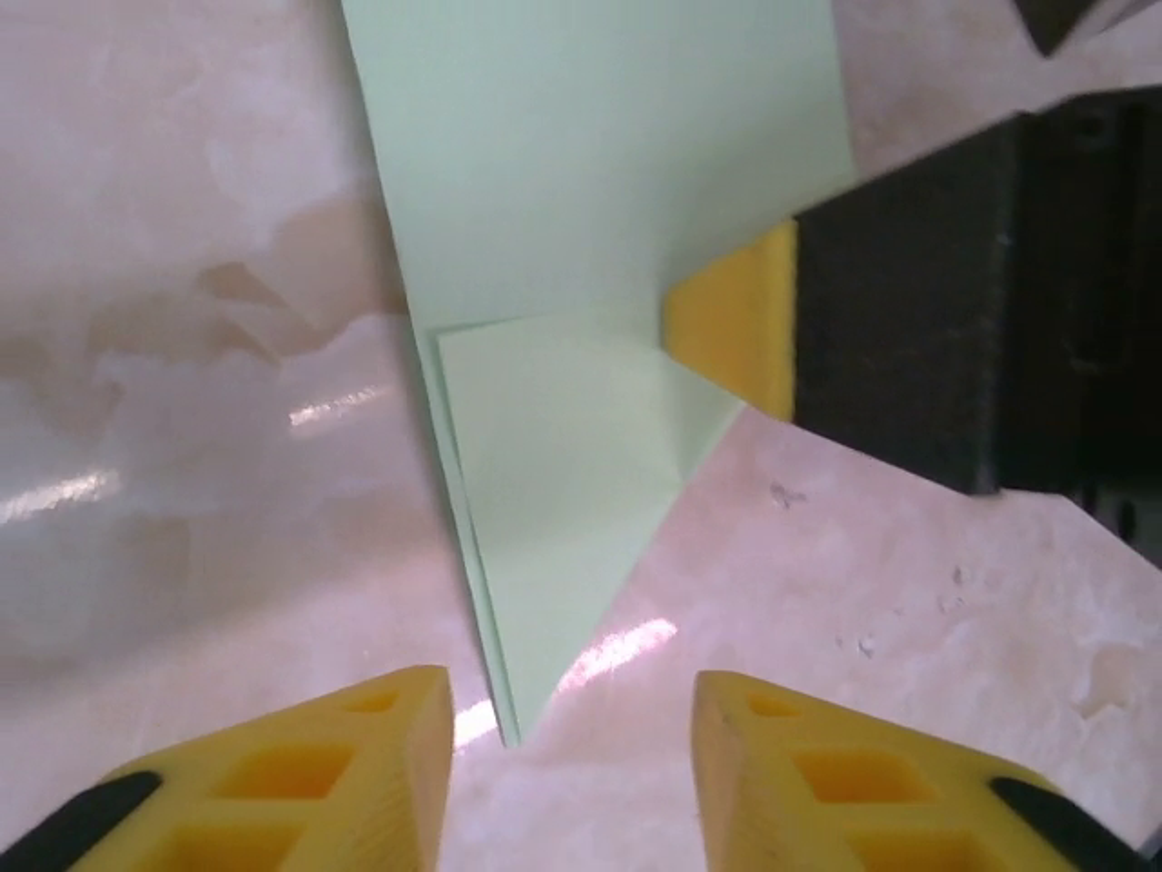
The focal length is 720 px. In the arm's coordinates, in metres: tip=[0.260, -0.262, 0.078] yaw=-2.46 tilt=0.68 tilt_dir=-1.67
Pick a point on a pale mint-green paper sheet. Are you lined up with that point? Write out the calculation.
Pale mint-green paper sheet: at (574, 153)
Where the gripper would land, going straight down: (424, 607)
Gap right in the image ≈ 0.032 m
Gap up in the image ≈ 0.100 m
Image right, in the arm's axes = (cos(yaw), sin(yaw)) = (cos(-2.46), sin(-2.46)) = (-0.777, -0.630)
Image up, in the arm's axes = (-sin(yaw), cos(yaw)) = (0.630, -0.777)
Move = gap right × image right + gap up × image up = 0.032 × (-0.777, -0.630) + 0.100 × (0.630, -0.777) = (0.038, -0.098) m
New position = tip + move = (0.260, -0.262) + (0.038, -0.098) = (0.298, -0.360) m
Length of the move = √(0.038² + (-0.098)²) = 0.105 m
Lined up (within 0.02 m)? 0.105 ≥ 0.02, so no
